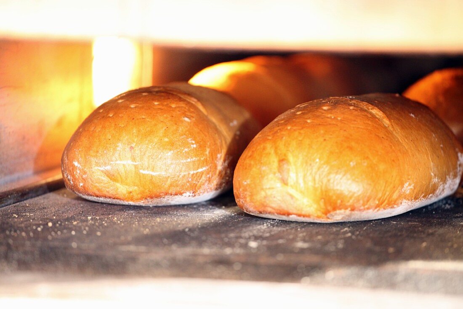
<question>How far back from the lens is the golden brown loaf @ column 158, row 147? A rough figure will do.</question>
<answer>0.69 m.</answer>
